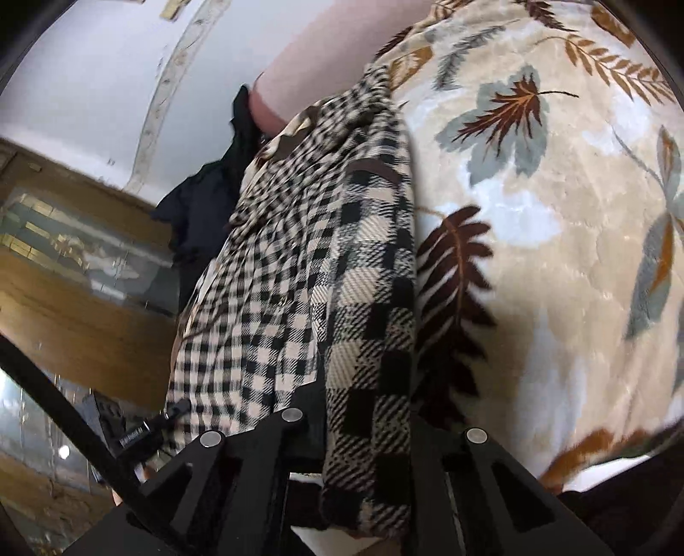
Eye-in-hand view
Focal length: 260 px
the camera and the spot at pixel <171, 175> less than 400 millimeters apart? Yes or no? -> no
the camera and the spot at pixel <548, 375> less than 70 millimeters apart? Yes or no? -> no
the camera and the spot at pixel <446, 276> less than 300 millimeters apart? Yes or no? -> yes
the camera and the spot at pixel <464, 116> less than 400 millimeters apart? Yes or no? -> yes
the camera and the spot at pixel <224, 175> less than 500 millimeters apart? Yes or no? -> no
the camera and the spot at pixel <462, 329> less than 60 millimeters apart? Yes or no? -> no
